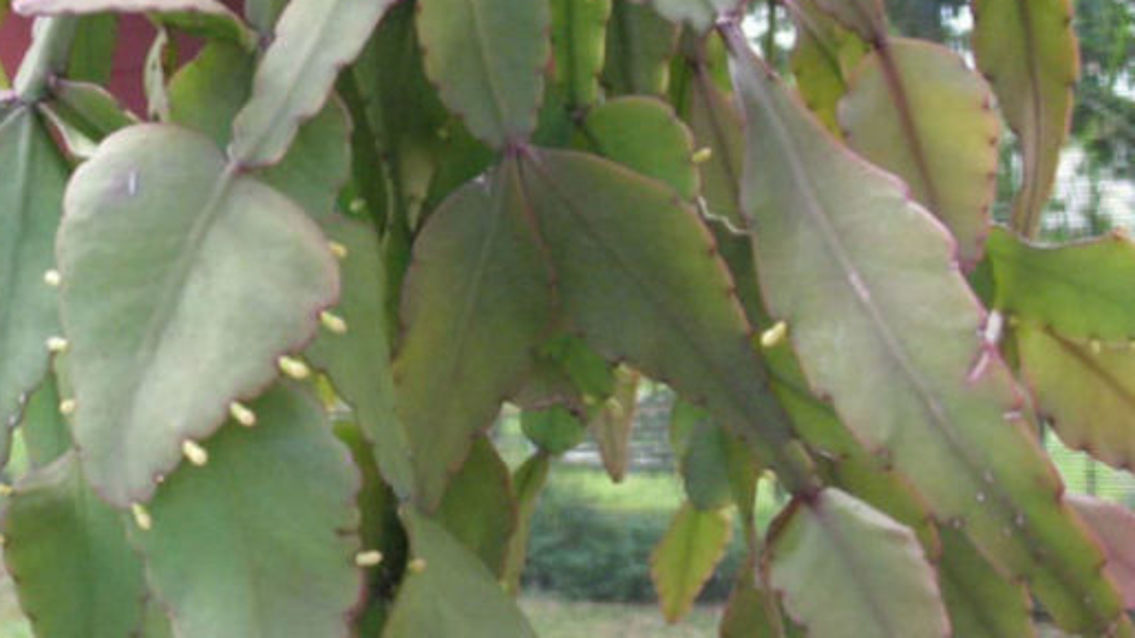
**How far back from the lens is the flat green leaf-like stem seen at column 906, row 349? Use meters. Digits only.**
0.764

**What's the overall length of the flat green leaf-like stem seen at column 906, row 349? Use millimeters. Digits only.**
198

